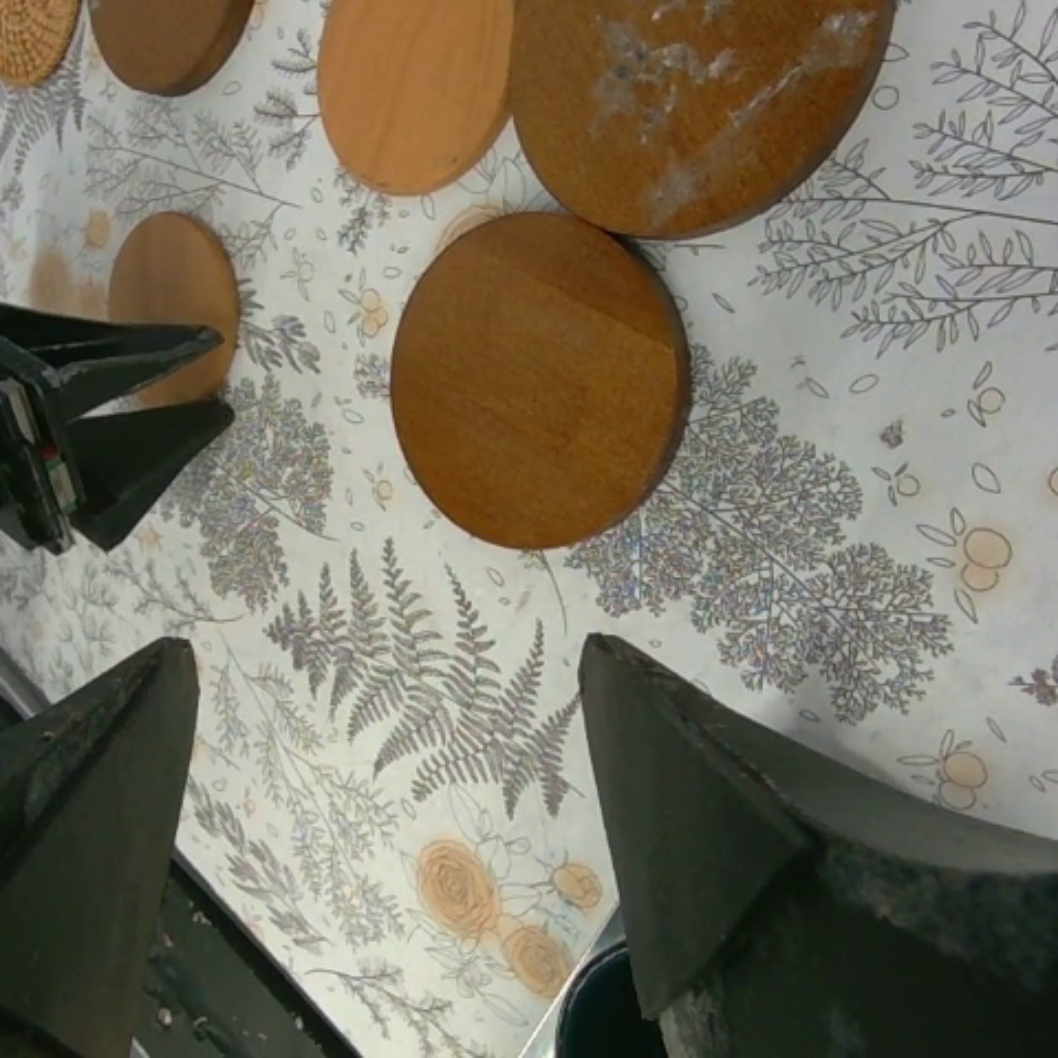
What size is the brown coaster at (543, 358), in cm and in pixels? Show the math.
Physical size ≈ 10.6 cm
Edge pixels: (538, 214), (538, 547)
Apparent size = 547 - 214 = 333 px
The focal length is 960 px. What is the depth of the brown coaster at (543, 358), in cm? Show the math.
Depth = focal length · physical size / apparent size = 960 · 10.6 / 333 = 30.6 cm
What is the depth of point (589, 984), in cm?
23.6
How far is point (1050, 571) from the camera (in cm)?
23.4
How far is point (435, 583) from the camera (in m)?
0.361
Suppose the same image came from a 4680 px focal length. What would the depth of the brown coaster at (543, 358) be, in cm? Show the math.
Depth = focal length · physical size / apparent size = 4680 · 10.6 / 333 = 149.0 cm
